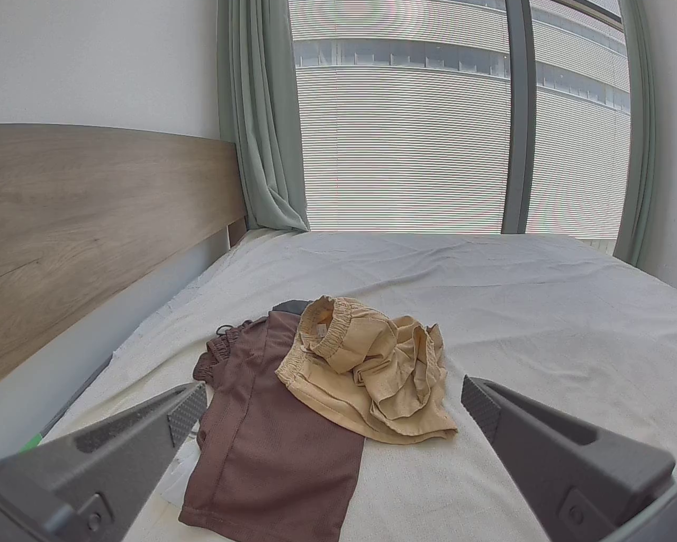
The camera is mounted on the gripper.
Checking: how far is the point at x=407, y=343 from my camera right now? Answer in cm. Number only. 52
Compared with the point at x=135, y=376, is the point at x=490, y=223 farther from the camera? yes
i need the depth for the point at x=112, y=365
Answer in cm. Number only. 44
how far between the point at x=490, y=223 and the point at x=427, y=428
Answer in cm. Number only. 159
How far does the camera sit from the point at x=427, y=428? Answer in cm. Number only. 36
i need the depth for the point at x=343, y=245
Answer in cm. Number only. 124
What's the camera depth reading for the point at x=293, y=118? Answer in cm. Number only. 122
Please give distance of the point at x=135, y=376 from the point at x=112, y=365. Answer in cm. Number only. 8
